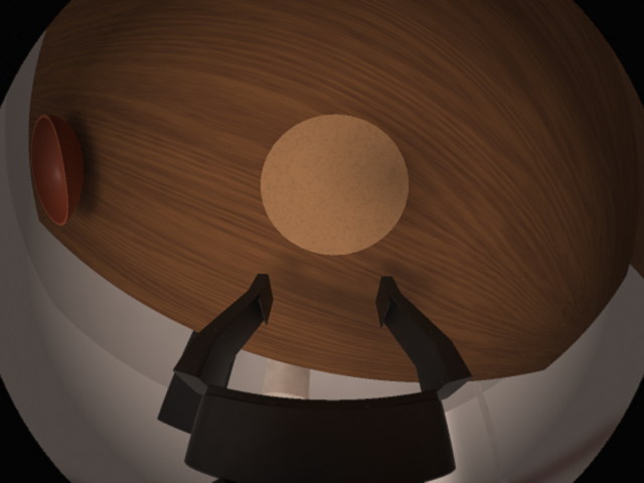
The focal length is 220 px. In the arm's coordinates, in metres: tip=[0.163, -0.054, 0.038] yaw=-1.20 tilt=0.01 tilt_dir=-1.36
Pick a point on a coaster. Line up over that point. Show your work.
Coaster: pixel (334, 184)
Spot straight below the gripper: (324, 253)
Error right in the picture ~ 0.005 m
Error up in the picture ~ 0.057 m
Picture right, in the arm's axes = (cos(yaw), sin(yaw)) = (cos(-1.20), sin(-1.20)) = (0.362, -0.932)
Picture up, in the arm's axes = (-sin(yaw), cos(yaw)) = (0.932, 0.362)
Move = error right * picture right + error up * picture up = 0.005 * (0.362, -0.932) + 0.057 * (0.932, 0.362) = (0.055, 0.016) m
New position = tip + move = (0.163, -0.054) + (0.055, 0.016) = (0.218, -0.038) m
Distance to move = sqrt(0.055**2 + 0.016**2) = 0.057 m
Lined up to begin with (within 0.02 m)? 0.057 >= 0.02, so no
